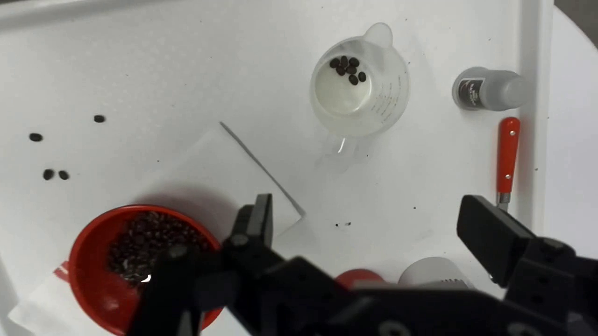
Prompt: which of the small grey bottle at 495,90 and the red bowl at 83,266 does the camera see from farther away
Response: The red bowl is more distant.

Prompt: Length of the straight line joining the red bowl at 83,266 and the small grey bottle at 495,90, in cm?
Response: 43.0 centimetres or so.

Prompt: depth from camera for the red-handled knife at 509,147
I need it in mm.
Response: The camera is 373 millimetres from the red-handled knife at 509,147.

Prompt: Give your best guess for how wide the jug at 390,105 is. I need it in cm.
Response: I'd put it at 10.3 centimetres.

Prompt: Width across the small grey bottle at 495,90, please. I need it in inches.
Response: Just about 1.6 inches.

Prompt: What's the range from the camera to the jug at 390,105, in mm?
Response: About 353 millimetres from the camera.

